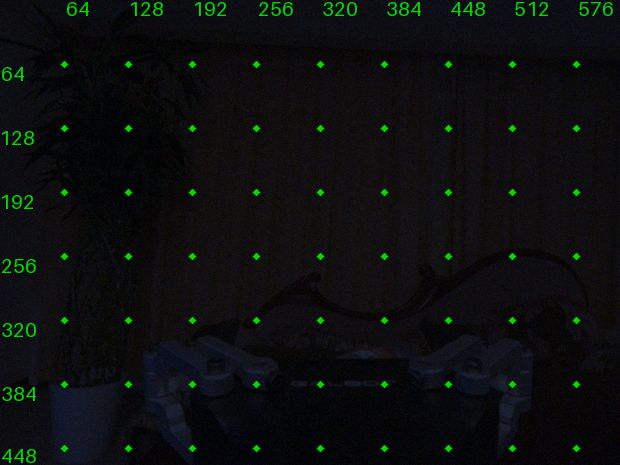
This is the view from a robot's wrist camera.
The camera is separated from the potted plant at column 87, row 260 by 1.81 metres.
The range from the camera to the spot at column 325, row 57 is 2.52 metres.
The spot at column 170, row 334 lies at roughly 2.41 metres from the camera.
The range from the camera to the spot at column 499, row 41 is 2.22 metres.
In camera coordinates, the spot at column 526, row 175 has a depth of 2.45 metres.
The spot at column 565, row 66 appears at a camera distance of 2.49 metres.
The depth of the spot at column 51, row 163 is 2.46 metres.
